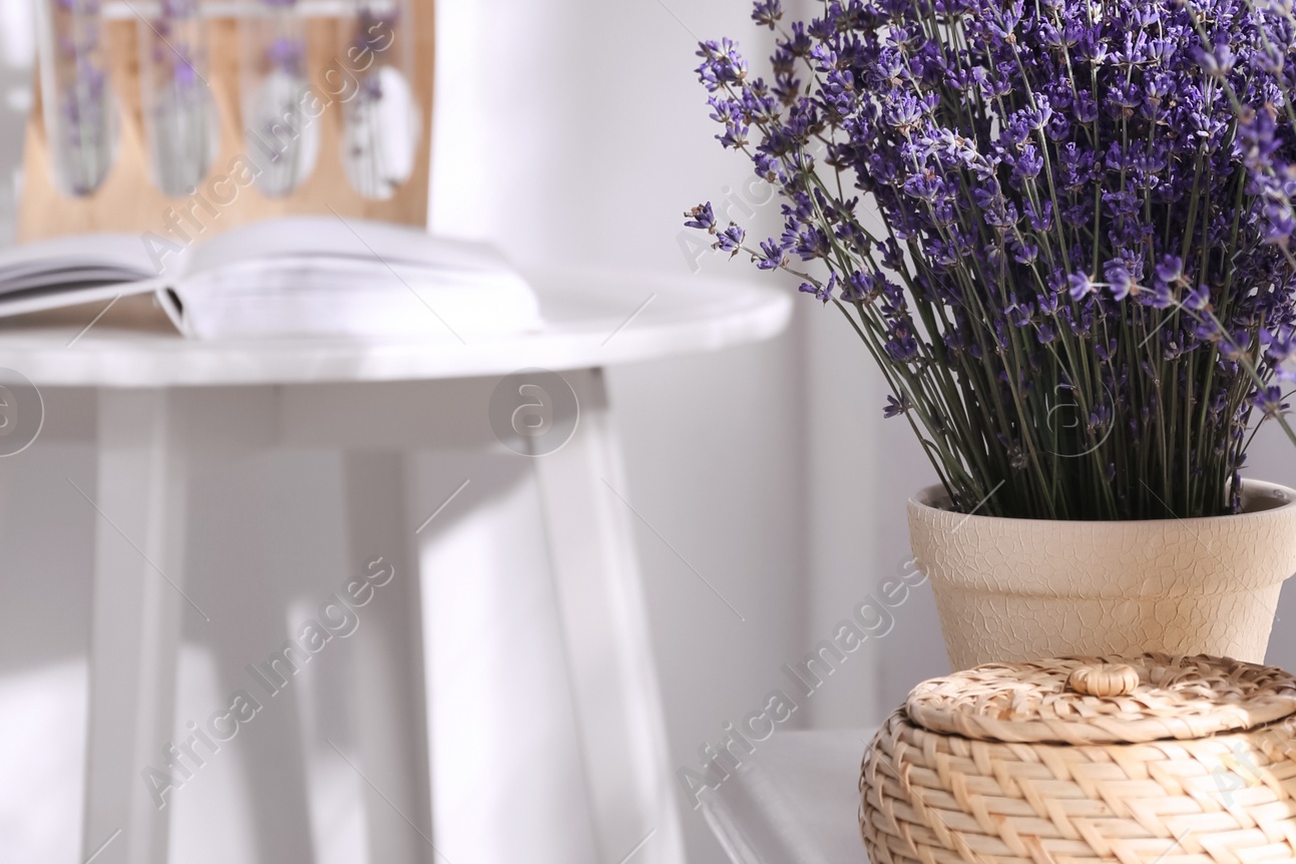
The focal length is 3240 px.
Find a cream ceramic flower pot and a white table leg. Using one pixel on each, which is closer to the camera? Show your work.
Cream ceramic flower pot: pixel (1107, 580), depth: about 118.8 cm
White table leg: pixel (402, 821), depth: about 218.5 cm
Compare the depths: 118.8 < 218.5
Answer: cream ceramic flower pot
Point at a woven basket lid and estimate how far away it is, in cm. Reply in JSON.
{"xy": [1107, 699], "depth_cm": 107.1}
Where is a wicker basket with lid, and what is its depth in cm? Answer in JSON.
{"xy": [1107, 814], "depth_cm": 103.1}
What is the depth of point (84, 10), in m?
2.098
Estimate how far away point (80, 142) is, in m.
2.079
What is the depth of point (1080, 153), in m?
1.183
